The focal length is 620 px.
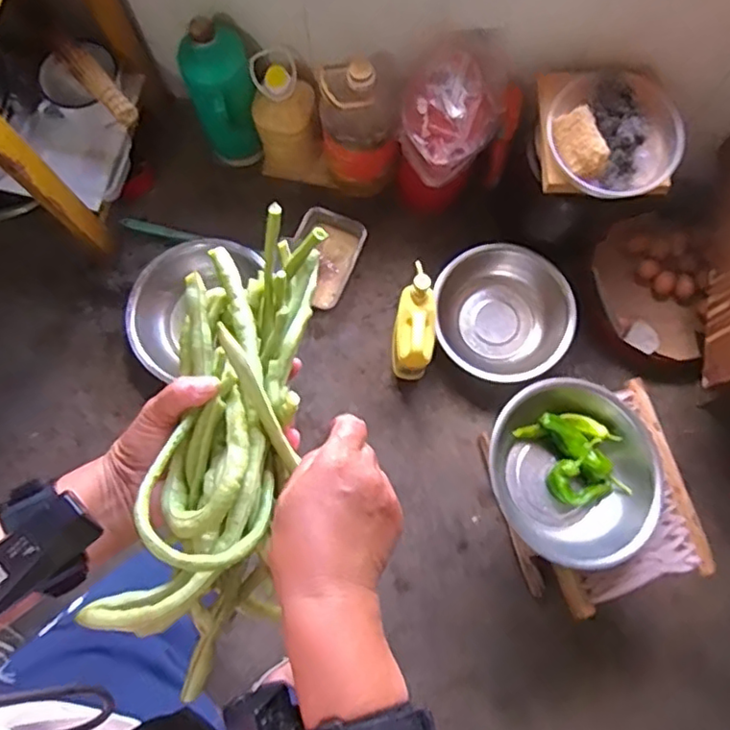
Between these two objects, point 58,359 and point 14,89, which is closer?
point 14,89

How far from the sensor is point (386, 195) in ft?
4.25

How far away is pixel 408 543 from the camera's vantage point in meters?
1.18

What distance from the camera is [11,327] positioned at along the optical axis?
1292 millimetres

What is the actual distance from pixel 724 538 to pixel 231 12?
1329 millimetres

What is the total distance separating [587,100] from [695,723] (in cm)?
109.9

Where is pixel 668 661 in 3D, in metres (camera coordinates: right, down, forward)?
(0.574, 0.561, 1.180)

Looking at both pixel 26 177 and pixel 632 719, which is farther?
pixel 632 719

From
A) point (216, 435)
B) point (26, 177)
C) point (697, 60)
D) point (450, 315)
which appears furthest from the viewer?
point (450, 315)

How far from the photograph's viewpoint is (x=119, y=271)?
1319mm

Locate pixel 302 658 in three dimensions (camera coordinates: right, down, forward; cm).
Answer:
(-3.3, 15.3, 32.5)

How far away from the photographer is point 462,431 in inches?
49.12

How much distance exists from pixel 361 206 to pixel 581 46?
0.50 metres

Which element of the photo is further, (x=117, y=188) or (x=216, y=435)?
(x=117, y=188)

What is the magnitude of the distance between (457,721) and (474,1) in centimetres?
122.3

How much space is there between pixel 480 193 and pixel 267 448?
953 mm

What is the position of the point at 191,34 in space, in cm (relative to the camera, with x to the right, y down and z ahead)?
(-29.1, -55.5, 104.5)

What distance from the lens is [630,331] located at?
1.24 m

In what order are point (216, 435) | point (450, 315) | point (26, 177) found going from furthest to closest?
1. point (450, 315)
2. point (26, 177)
3. point (216, 435)

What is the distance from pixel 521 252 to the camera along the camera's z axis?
118.5 cm

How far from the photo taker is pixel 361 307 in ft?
4.23

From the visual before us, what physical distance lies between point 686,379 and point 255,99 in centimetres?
98.8

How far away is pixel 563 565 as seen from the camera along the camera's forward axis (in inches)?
36.70
